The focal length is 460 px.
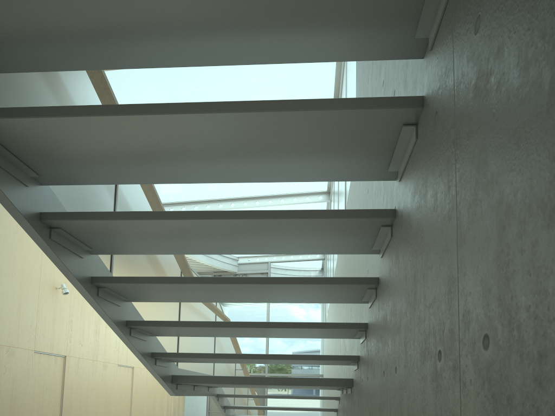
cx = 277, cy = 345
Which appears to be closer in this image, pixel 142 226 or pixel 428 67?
pixel 428 67

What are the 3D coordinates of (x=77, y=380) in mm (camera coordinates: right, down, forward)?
(-3721, 646, 8555)

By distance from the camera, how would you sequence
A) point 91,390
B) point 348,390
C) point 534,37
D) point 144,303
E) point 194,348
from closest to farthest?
point 534,37 < point 144,303 < point 348,390 < point 194,348 < point 91,390

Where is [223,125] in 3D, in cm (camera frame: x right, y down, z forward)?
(-18, -73, 152)

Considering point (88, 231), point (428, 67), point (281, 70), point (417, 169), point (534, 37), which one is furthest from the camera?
point (281, 70)

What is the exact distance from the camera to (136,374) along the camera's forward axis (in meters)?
11.4

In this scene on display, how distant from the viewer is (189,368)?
4519 mm

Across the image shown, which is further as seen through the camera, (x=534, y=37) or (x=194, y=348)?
(x=194, y=348)

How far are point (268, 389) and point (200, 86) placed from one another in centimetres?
1030

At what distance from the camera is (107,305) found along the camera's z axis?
104 inches

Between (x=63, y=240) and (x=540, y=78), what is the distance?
6.70 feet

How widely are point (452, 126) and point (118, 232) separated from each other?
5.02 feet

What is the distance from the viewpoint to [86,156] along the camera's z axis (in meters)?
1.75

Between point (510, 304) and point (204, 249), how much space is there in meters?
1.79

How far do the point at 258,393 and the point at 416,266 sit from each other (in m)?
14.4

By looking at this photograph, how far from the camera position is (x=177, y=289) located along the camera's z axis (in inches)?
100

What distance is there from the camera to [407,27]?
1.30m

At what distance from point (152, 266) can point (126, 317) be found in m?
0.66

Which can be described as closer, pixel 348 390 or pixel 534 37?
pixel 534 37

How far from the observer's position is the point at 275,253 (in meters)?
2.37

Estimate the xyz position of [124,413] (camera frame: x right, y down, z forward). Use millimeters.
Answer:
(-3587, 1589, 10786)

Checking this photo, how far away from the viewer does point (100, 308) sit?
258cm

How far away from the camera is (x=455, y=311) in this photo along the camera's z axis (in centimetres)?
106
